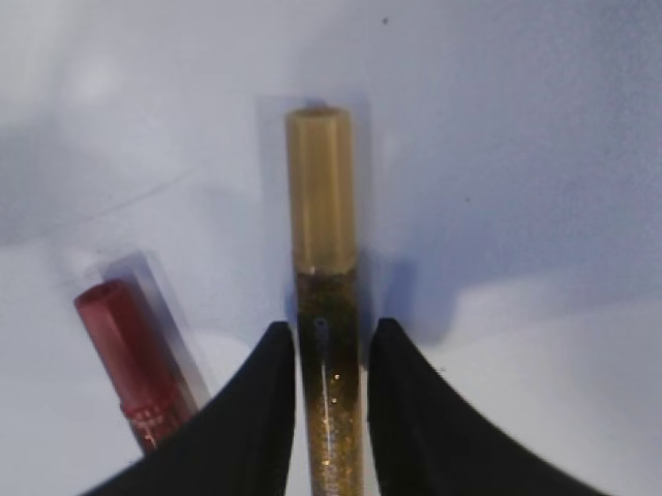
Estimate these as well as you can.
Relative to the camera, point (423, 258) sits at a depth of 11 cm.
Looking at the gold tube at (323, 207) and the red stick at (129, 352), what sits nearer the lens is the gold tube.
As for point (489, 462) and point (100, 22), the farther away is point (100, 22).
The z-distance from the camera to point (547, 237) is 11 cm.
